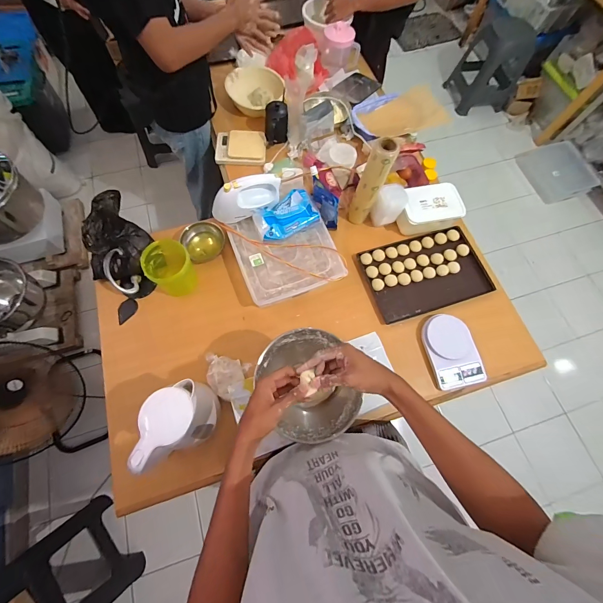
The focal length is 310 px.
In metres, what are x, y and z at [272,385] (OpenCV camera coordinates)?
(-0.052, 0.140, 0.530)

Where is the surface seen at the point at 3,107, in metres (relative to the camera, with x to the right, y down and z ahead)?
(-1.338, -0.869, 1.258)

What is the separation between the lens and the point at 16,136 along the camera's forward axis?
52.73 inches

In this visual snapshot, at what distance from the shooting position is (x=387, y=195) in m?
0.90

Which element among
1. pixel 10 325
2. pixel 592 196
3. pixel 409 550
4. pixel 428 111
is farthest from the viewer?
pixel 592 196

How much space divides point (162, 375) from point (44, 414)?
3.148ft

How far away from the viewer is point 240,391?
678 mm

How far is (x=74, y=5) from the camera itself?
970mm

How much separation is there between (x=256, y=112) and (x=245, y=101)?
88mm

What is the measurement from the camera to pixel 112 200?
2.647 ft

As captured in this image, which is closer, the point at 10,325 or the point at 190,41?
the point at 190,41

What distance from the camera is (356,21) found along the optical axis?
1310 mm

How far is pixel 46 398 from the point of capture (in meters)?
1.36

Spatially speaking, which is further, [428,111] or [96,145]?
[96,145]

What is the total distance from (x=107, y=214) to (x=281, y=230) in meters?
0.47

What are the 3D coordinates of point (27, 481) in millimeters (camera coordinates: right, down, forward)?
(-1152, 750, 1283)

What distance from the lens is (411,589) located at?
269mm

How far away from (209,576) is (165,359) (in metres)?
0.54

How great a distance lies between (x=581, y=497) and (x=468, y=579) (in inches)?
78.00

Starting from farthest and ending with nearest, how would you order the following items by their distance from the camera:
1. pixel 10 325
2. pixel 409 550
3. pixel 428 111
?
pixel 10 325 > pixel 428 111 > pixel 409 550

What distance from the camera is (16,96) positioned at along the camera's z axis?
4.800ft

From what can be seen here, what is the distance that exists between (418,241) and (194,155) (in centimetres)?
87.5

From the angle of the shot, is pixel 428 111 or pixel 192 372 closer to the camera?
pixel 192 372
